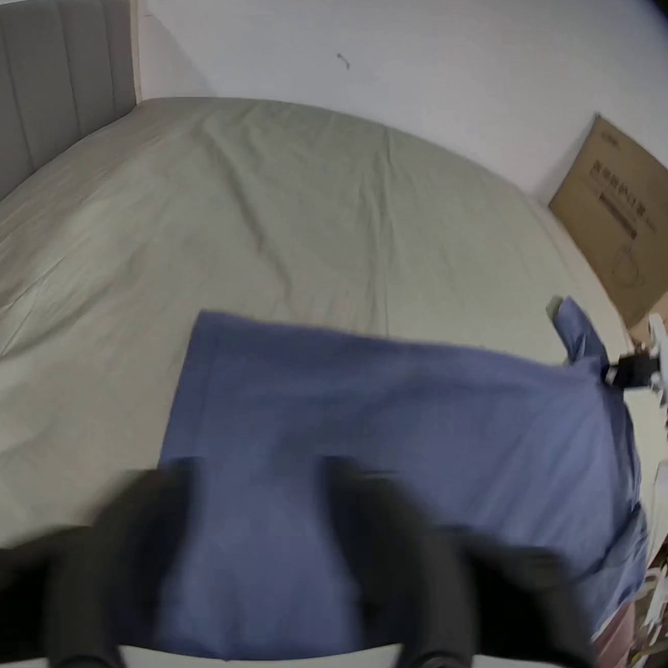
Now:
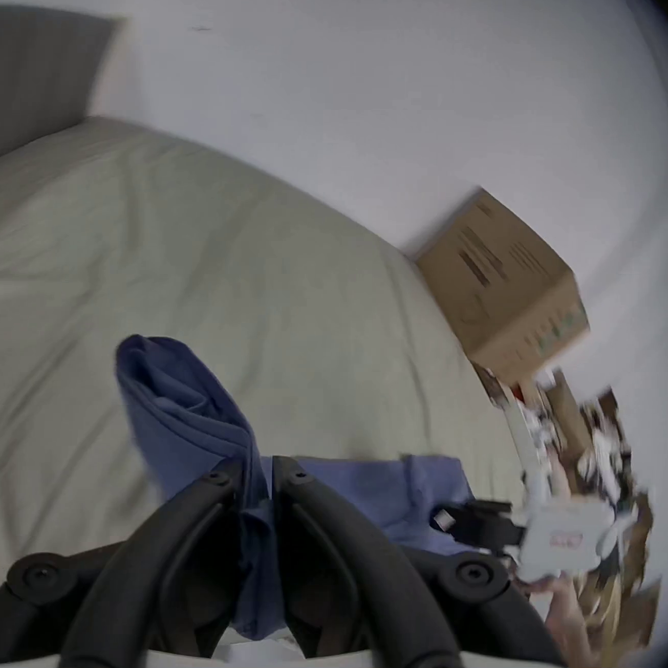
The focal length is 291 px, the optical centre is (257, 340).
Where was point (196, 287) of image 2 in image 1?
[375, 299]
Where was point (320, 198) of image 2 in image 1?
[438, 143]
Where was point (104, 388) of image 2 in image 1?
[271, 544]
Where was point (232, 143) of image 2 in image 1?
[321, 93]
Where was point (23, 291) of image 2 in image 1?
[84, 367]
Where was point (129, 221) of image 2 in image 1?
[236, 206]
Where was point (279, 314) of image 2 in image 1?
[487, 321]
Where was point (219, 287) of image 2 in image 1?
[406, 293]
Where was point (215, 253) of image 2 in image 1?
[377, 234]
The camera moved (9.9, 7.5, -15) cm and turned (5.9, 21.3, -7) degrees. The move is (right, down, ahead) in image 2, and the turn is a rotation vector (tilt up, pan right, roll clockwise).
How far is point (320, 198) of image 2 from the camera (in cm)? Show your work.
Same point in image 1: (438, 143)
Lens distortion: too large to triangulate
Depth ≈ 103.2 cm
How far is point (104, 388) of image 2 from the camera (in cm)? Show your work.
Same point in image 1: (271, 544)
Lens distortion: too large to triangulate
Depth ≈ 26.4 cm
